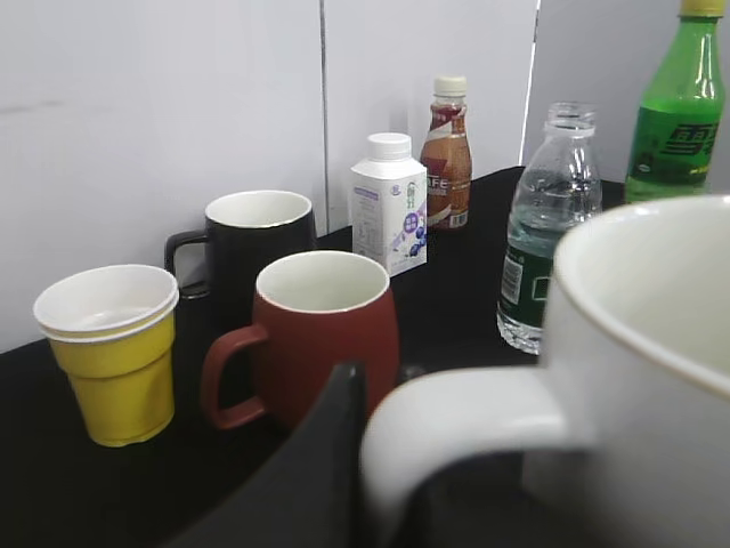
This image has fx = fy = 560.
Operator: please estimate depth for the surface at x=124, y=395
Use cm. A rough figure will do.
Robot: 29 cm.
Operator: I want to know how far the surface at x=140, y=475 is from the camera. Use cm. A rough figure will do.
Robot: 29 cm.
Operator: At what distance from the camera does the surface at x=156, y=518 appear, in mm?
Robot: 262 mm.
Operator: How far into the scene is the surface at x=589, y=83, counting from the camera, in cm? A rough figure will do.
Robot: 79 cm.
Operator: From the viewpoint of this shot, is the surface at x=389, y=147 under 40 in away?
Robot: Yes.
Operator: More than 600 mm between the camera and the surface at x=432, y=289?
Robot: No.
